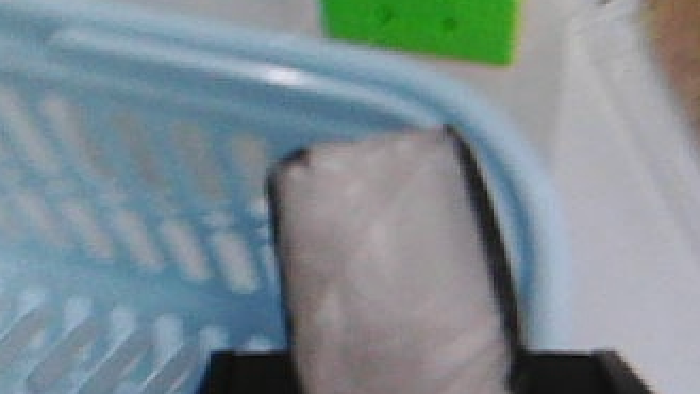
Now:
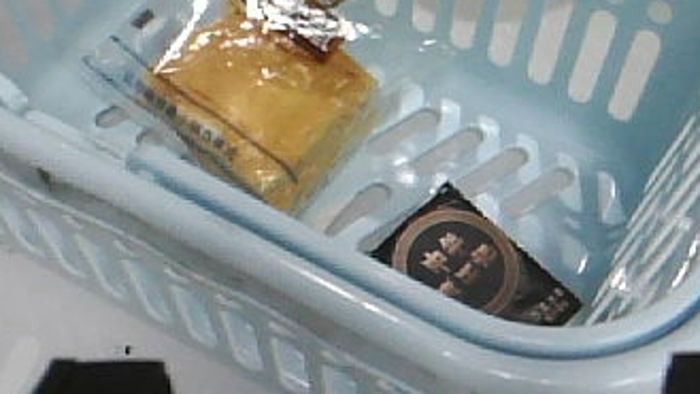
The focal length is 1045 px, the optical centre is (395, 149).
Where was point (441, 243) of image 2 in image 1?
out of view
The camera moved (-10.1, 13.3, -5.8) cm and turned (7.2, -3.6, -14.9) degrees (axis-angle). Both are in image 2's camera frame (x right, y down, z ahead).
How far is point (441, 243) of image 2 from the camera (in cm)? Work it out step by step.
Match in image 1: out of view, so can't triangulate
Depth ~ 40.5 cm
